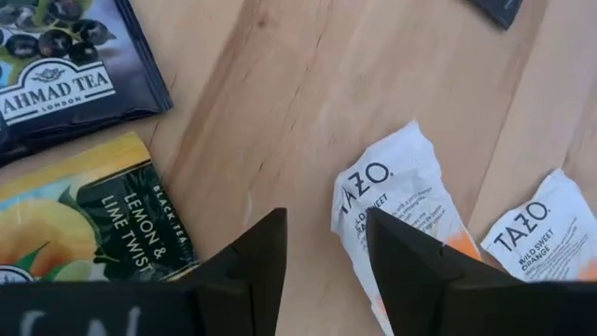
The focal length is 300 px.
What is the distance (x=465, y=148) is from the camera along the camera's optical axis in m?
0.150

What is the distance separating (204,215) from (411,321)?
0.262ft

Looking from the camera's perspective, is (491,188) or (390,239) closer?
(390,239)

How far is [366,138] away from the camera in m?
0.135

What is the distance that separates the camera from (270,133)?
123 millimetres

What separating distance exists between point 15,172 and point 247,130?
0.077 metres

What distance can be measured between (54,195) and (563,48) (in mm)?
251

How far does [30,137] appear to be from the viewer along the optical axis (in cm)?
9.7

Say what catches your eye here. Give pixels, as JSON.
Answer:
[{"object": "crumpled orange-and-white sachet", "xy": [396, 210]}]

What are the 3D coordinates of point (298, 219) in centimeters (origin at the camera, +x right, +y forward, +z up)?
(-0.1, 12.7, -2.0)

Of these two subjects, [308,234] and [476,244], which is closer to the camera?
[308,234]

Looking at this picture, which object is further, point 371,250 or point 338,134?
point 338,134

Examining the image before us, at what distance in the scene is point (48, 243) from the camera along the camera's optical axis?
9.9 centimetres

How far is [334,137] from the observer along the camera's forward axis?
5.13 inches

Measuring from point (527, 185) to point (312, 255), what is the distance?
0.409 ft

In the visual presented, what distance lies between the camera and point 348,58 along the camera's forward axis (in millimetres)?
132

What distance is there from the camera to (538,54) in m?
0.162

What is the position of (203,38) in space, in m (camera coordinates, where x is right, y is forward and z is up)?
(-0.037, 0.115, 0.051)
